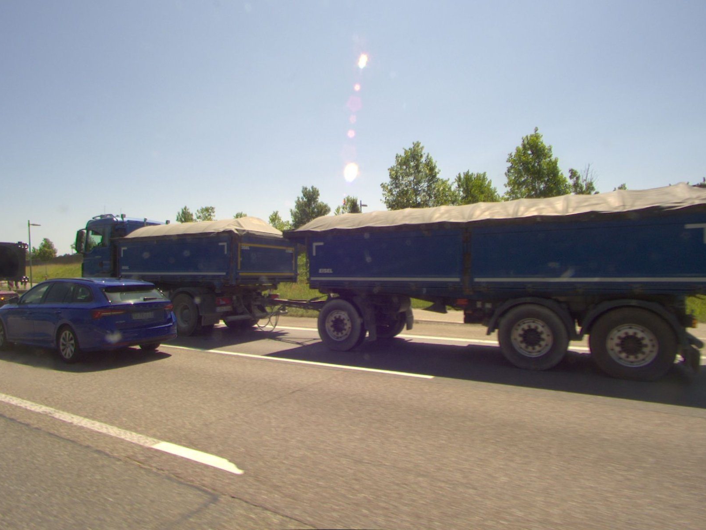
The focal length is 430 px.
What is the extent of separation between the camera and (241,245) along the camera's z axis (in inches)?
399

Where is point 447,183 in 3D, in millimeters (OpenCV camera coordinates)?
(7878, -6604, 37030)

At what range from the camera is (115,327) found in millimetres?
6905

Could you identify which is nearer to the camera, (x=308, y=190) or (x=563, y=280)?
(x=563, y=280)

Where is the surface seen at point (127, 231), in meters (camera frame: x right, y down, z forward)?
(-6.90, -0.99, 12.92)

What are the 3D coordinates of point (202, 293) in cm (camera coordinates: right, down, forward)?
(-382, 69, 1078)

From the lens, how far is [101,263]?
1284 centimetres

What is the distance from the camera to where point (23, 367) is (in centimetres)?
690

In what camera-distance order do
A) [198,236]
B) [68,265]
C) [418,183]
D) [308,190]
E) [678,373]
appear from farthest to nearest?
1. [68,265]
2. [308,190]
3. [418,183]
4. [198,236]
5. [678,373]

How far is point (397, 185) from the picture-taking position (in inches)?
1504

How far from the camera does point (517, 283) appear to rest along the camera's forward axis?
702 centimetres

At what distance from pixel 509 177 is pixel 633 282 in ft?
104

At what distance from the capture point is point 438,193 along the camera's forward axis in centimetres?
3725

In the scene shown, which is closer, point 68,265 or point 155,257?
point 155,257

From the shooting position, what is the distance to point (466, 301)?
787 cm

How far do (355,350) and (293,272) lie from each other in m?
3.80

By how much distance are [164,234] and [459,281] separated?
26.6 feet

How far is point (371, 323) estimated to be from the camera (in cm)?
838

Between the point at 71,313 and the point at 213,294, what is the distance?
3987 millimetres

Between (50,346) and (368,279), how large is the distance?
596cm

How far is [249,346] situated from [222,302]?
1.68 m

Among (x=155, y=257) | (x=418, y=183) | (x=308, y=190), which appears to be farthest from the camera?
(x=308, y=190)

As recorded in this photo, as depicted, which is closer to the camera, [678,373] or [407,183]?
[678,373]
